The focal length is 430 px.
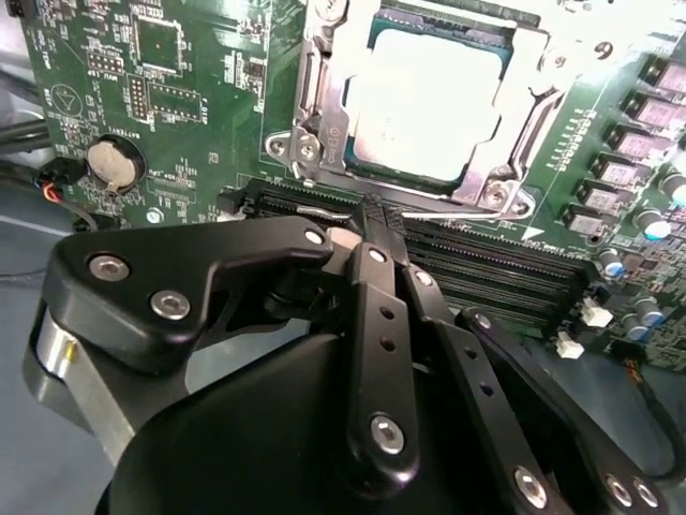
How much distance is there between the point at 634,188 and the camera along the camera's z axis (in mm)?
147

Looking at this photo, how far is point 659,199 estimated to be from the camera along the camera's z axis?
14.9 cm

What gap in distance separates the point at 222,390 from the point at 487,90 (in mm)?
115

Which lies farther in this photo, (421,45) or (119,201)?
(119,201)

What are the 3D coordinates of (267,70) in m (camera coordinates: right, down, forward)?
(-0.025, -0.063, 0.144)

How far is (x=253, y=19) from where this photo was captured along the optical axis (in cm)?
13.5

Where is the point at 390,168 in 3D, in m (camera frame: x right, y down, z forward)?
(0.018, -0.031, 0.152)

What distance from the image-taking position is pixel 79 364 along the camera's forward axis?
69 millimetres

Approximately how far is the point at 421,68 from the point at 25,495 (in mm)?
165

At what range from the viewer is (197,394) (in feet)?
0.214

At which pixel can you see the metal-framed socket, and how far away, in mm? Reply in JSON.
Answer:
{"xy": [322, 129], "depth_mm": 146}

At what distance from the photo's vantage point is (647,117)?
0.127 m

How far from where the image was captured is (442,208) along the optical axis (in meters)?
0.163

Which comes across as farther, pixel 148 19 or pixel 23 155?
pixel 23 155

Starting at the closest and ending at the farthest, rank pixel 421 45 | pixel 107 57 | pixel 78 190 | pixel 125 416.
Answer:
pixel 125 416, pixel 421 45, pixel 107 57, pixel 78 190

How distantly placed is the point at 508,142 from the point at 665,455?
0.131 metres

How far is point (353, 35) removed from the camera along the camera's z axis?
127mm

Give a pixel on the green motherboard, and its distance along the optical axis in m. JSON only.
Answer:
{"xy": [173, 97], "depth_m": 0.155}
